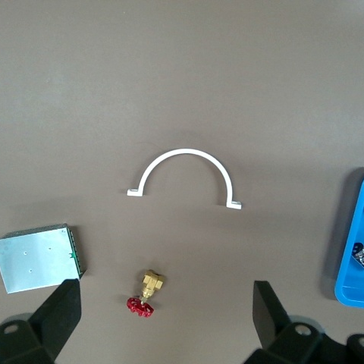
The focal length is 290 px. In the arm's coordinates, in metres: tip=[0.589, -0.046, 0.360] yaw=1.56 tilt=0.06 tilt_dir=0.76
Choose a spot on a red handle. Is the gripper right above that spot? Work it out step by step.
Red handle: pixel (140, 307)
Going straight down, the gripper lands at: (170, 192)
Gap right in the image ≈ -0.059 m
Gap up in the image ≈ -0.204 m
Image right, in the arm's axes = (cos(yaw), sin(yaw)) = (cos(1.56), sin(1.56)) = (0.011, 1.000)
Image up, in the arm's axes = (-sin(yaw), cos(yaw)) = (-1.000, 0.011)
Move = gap right · image right + gap up · image up = -0.059 · (0.011, 1.000) + (-0.204) · (-1.000, 0.011) = (0.203, -0.061) m
New position = tip + move = (0.589, -0.046) + (0.203, -0.061) = (0.792, -0.107) m
Distance to move = √(0.203² + (-0.061)²) = 0.212 m
Lined up (within 0.02 m)? 0.212 ≥ 0.02, so no
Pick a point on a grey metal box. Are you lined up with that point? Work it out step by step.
Grey metal box: pixel (36, 256)
Going straight down, the gripper lands at: (170, 192)
Gap right in the image ≈ -0.232 m
Gap up in the image ≈ -0.100 m
Image right, in the arm's axes = (cos(yaw), sin(yaw)) = (cos(1.56), sin(1.56)) = (0.011, 1.000)
Image up, in the arm's axes = (-sin(yaw), cos(yaw)) = (-1.000, 0.011)
Move = gap right · image right + gap up · image up = -0.232 · (0.011, 1.000) + (-0.100) · (-1.000, 0.011) = (0.097, -0.233) m
New position = tip + move = (0.589, -0.046) + (0.097, -0.233) = (0.686, -0.279) m
Distance to move = √(0.097² + (-0.233)²) = 0.252 m
Lined up (within 0.02 m)? 0.252 ≥ 0.02, so no
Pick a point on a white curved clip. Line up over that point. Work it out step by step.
White curved clip: pixel (184, 152)
Going straight down, the gripper lands at: (170, 192)
Gap right in the image ≈ 0.025 m
Gap up in the image ≈ 0.073 m
Image right, in the arm's axes = (cos(yaw), sin(yaw)) = (cos(1.56), sin(1.56)) = (0.011, 1.000)
Image up, in the arm's axes = (-sin(yaw), cos(yaw)) = (-1.000, 0.011)
Move = gap right · image right + gap up · image up = 0.025 · (0.011, 1.000) + 0.073 · (-1.000, 0.011) = (-0.073, 0.026) m
New position = tip + move = (0.589, -0.046) + (-0.073, 0.026) = (0.516, -0.020) m
Distance to move = √((-0.073)² + 0.026²) = 0.077 m
Lined up already (within 0.02 m)? 0.077 ≥ 0.02, so no
